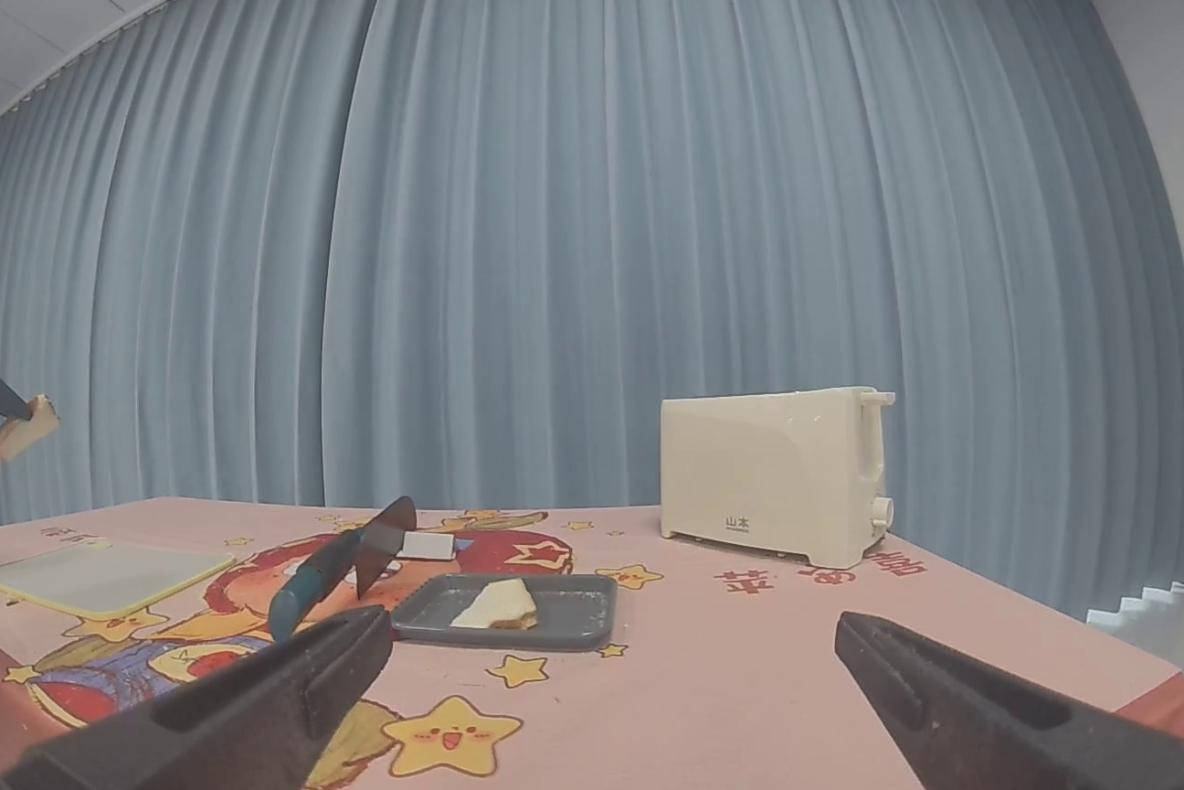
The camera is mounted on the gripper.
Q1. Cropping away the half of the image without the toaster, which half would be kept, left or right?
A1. right

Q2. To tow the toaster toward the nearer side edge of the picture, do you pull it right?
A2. yes

